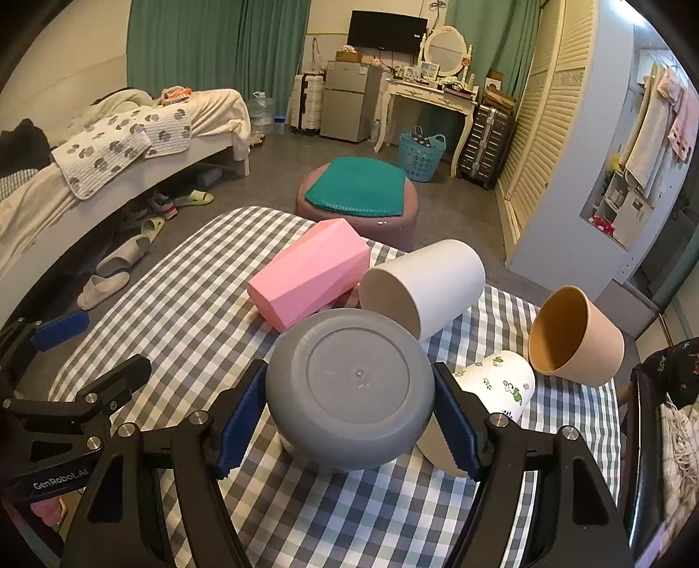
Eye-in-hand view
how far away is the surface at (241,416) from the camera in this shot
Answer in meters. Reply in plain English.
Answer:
0.076m.
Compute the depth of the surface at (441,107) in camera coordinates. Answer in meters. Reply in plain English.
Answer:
It's roughly 1.839m from the lens.
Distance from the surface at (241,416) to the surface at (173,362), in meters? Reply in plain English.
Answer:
About 0.153m, straight-line.
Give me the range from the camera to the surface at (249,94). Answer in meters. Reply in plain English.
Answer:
I'd estimate 2.577m.
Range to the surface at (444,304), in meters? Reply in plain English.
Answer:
0.192m from the camera.
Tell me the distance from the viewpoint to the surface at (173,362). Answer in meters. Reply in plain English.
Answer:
The camera is 0.182m from the surface at (173,362).
